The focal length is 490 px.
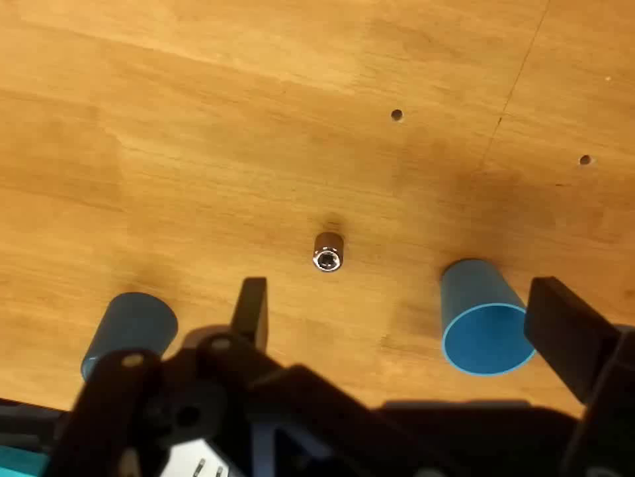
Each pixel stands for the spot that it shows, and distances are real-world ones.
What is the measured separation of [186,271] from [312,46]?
0.248 meters

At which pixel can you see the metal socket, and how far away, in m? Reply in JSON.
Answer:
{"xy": [329, 252], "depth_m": 0.429}

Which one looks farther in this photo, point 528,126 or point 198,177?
point 198,177

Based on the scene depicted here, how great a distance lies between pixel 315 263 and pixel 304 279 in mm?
49

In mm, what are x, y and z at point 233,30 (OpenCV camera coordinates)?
(-64, -159, 370)

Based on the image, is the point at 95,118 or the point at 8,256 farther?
the point at 8,256

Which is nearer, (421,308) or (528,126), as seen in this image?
(528,126)

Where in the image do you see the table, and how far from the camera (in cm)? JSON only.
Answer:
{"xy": [55, 166], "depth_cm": 44.0}

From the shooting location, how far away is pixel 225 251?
1.538 feet

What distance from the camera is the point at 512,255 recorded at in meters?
0.445

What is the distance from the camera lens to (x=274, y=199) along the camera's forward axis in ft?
1.433

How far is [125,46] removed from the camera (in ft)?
1.256

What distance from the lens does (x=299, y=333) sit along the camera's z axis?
0.513 metres

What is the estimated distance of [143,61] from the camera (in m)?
0.387

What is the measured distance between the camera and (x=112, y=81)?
15.63 inches

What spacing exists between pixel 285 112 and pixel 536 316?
0.290m

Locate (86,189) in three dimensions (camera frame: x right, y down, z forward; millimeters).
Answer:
(-213, -45, 448)

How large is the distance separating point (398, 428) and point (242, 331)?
55mm

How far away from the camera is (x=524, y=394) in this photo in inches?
20.84
